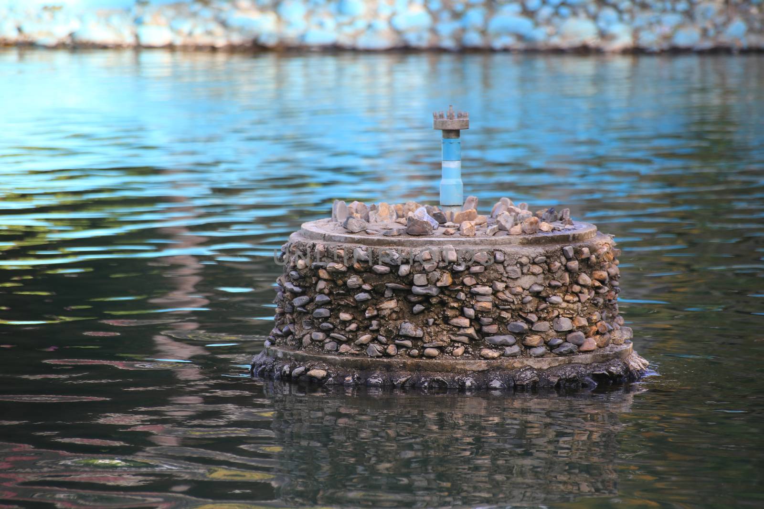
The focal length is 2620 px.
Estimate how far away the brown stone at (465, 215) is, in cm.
1634.4
